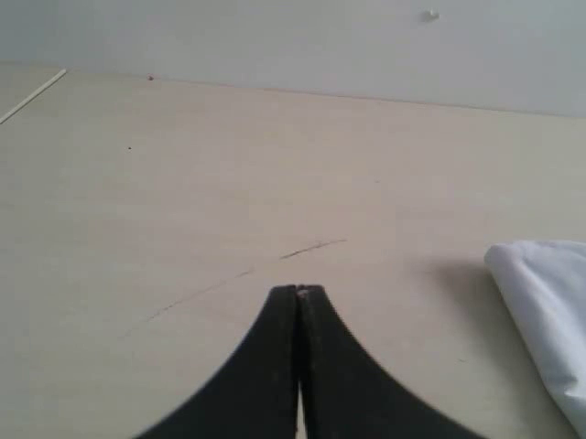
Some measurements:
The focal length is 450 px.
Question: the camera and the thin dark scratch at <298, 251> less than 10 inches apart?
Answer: No

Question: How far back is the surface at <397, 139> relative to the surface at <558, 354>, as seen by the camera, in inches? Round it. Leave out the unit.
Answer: 11

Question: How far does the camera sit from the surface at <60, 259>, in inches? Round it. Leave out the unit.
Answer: 14

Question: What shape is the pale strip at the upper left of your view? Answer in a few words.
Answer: Long, thin and straight

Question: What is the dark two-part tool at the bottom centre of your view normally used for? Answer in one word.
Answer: Gripping

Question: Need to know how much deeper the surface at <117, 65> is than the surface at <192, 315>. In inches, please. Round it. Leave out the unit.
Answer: 13

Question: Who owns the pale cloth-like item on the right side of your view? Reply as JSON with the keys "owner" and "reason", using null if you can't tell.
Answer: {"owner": null, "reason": "The photo doesn't show who it belongs to."}

